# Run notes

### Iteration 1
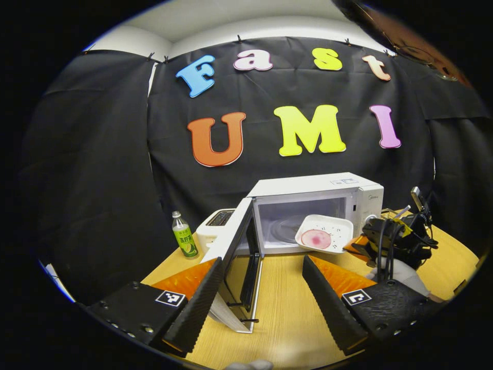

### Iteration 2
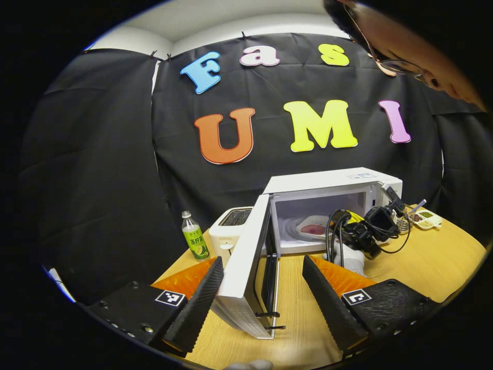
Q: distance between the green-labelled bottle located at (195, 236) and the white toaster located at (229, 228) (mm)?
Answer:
141 millimeters
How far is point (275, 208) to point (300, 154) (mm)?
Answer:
422 millimeters
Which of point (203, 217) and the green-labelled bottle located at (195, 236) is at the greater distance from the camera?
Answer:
point (203, 217)
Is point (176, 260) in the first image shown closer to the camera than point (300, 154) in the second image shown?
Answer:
yes
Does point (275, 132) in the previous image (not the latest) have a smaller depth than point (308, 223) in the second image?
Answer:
no
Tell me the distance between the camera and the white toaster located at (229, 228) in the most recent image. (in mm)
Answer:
417 millimeters
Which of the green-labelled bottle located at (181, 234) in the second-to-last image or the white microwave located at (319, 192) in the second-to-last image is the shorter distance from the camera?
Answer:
the white microwave
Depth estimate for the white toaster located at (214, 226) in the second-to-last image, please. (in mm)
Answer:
463 millimeters
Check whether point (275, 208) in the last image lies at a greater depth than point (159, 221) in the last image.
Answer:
no
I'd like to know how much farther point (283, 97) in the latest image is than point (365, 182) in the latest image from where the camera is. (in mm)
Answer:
342 millimeters
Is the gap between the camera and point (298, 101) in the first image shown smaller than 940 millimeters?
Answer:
yes
